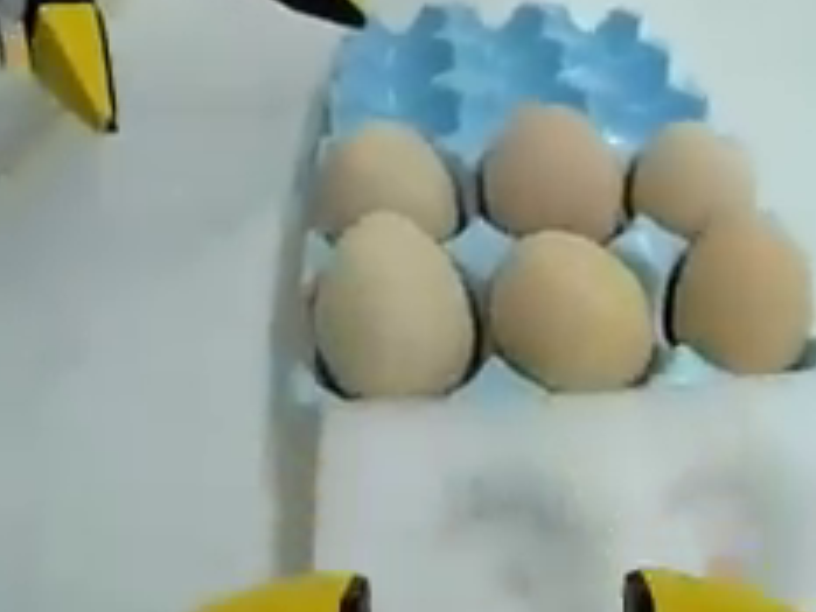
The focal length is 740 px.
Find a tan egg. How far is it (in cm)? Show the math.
Pixel: (572, 319)
Endpoints: (488, 311), (649, 311)
Size in pixels = 649 - 488 = 161 px
Physical size ≈ 4.0 cm
Distance = focal length × physical size / size in pixels = 740 × 4.0 / 161 = 18.4 cm
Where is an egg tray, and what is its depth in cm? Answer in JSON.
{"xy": [450, 75], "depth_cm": 28.0}
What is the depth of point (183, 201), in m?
0.270
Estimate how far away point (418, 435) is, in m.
0.161
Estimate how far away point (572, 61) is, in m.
0.311
